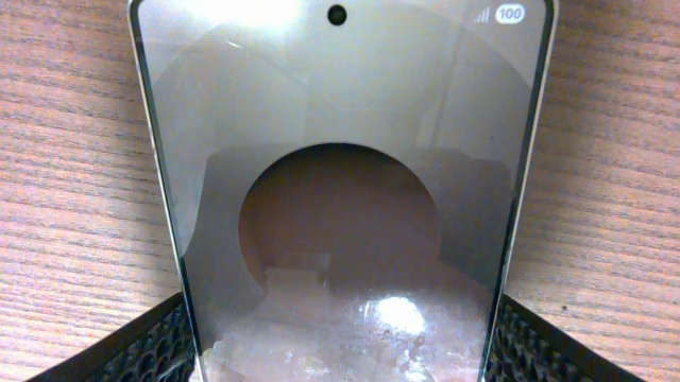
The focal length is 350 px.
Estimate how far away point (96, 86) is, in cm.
7.5
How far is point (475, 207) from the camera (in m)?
0.072
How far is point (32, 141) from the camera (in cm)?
8.0
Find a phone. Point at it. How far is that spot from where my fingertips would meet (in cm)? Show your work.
Where the fingertips would meet: pixel (339, 313), depth ~ 9.5 cm
Phone: pixel (343, 110), depth ~ 6.4 cm
Ahead = object depth - fingertip depth = 6.4 - 9.5 = -3.1 cm
Right of the fingertips ~ 0.1 cm
Down from the fingertips ~ -4.9 cm
Distance = sqrt(ahead**2 + right**2 + down**2) = sqrt((-3.1)**2 + 0.1**2 + (-4.9)**2) = 5.8 cm
